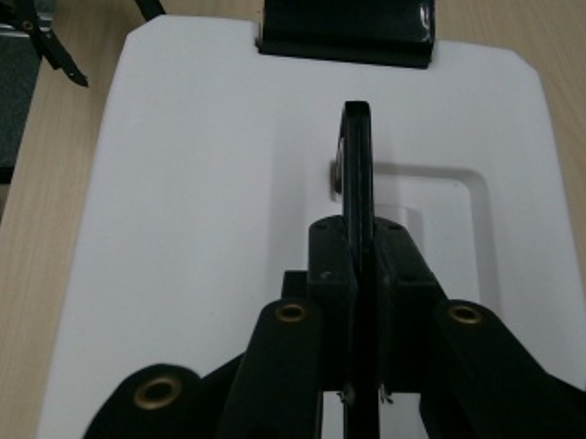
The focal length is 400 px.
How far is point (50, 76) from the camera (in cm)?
34.9
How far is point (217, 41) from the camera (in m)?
0.158
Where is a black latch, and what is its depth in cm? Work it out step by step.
Position in the image: (370, 30)
Endpoints: (261, 33), (434, 33)
Size in the image = 434 − 261 = 173 px
Physical size ≈ 6.5 cm
Distance = focal length × physical size ÷ size in the image = 400 × 6.5 ÷ 173 = 15.0 cm
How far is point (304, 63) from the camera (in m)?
0.157
